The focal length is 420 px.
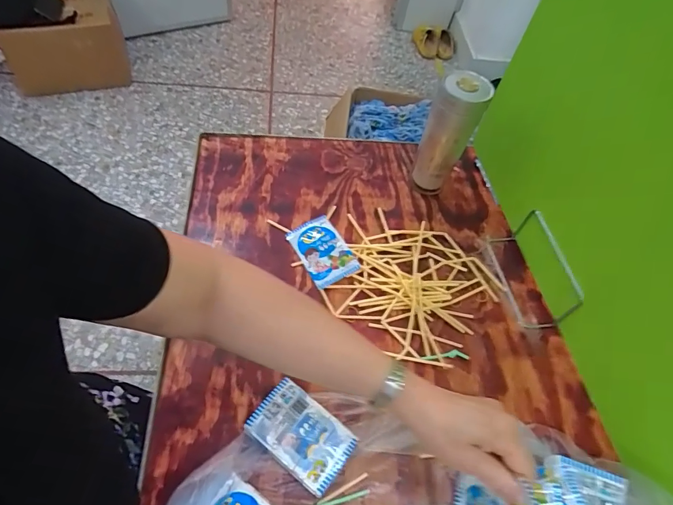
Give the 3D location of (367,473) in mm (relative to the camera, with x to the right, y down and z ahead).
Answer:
(33, 238, 451)

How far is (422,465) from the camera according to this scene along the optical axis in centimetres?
46.5

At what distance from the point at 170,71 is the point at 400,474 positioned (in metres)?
1.894

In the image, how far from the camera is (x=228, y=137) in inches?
28.44

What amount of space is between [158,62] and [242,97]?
46.0 cm

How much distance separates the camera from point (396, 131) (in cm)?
106.0

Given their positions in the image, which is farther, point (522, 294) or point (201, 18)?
point (201, 18)

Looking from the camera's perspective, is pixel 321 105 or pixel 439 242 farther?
pixel 321 105

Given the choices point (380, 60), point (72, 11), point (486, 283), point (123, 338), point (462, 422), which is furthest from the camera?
point (380, 60)

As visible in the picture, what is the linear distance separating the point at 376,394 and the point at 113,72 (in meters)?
1.835

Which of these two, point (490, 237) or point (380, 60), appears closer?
point (490, 237)

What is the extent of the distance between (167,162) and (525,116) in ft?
4.095

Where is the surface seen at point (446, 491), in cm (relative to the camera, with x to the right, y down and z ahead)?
(11.9, 25.7, 45.5)

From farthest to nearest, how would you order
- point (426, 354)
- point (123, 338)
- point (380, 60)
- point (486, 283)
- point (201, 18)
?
point (201, 18)
point (380, 60)
point (123, 338)
point (486, 283)
point (426, 354)

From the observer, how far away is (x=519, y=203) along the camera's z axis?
78.7cm

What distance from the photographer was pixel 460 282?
1.968 ft

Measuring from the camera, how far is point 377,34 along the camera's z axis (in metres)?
2.075

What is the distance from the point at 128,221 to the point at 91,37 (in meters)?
1.700

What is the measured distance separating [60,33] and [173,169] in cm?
73.8

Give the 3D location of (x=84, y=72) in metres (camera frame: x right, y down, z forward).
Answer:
(-1.035, -0.740, 1.681)

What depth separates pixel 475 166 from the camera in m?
0.751

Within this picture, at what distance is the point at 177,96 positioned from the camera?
172.1 centimetres

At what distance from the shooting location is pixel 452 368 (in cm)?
52.7
